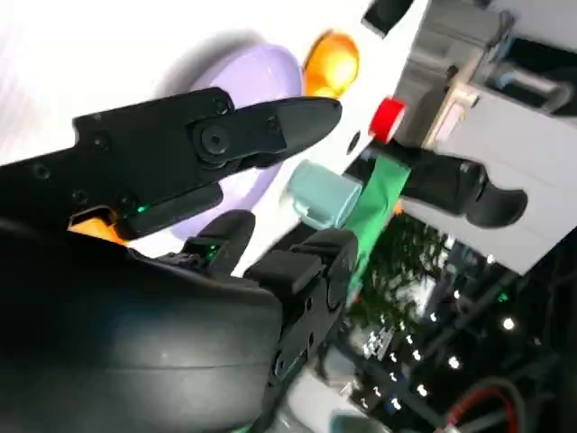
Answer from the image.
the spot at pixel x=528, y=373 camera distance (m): 3.46
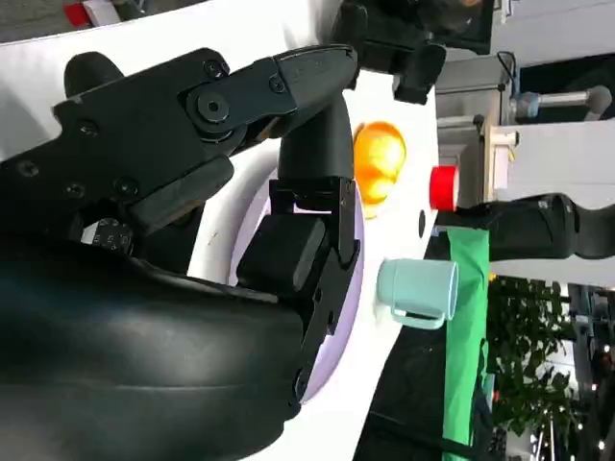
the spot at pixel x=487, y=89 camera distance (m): 1.67
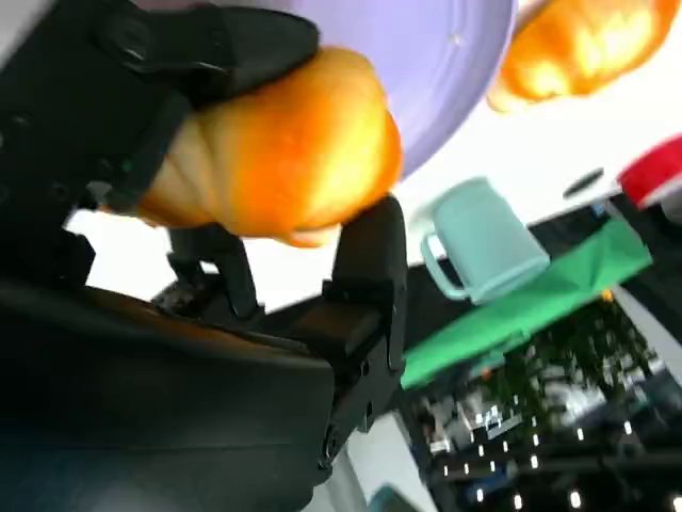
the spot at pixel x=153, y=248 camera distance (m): 0.26
